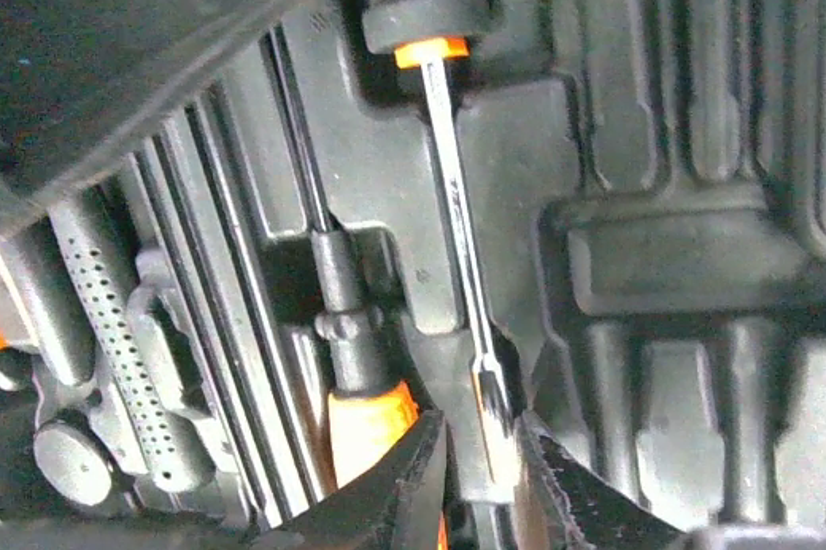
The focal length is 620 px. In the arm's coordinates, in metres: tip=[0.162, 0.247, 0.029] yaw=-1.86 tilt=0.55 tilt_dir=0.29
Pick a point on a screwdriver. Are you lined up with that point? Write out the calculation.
Screwdriver: pixel (496, 407)
Going straight down, the gripper lands at: (491, 407)
Error right in the image ~ 0.002 m
Error up in the image ~ 0.000 m
Image right, in the arm's axes = (cos(yaw), sin(yaw)) = (cos(-1.86), sin(-1.86)) = (-0.285, -0.958)
Image up, in the arm's axes = (-sin(yaw), cos(yaw)) = (0.958, -0.285)
Move = error right * image right + error up * image up = 0.002 * (-0.285, -0.958) + 0.000 * (0.958, -0.285) = (-0.001, -0.002) m
New position = tip + move = (0.162, 0.247) + (-0.001, -0.002) = (0.161, 0.245) m
Length of the move = sqrt((-0.001)**2 + (-0.002)**2) = 0.002 m
Lined up (within 0.02 m)? 0.002 < 0.02, so yes
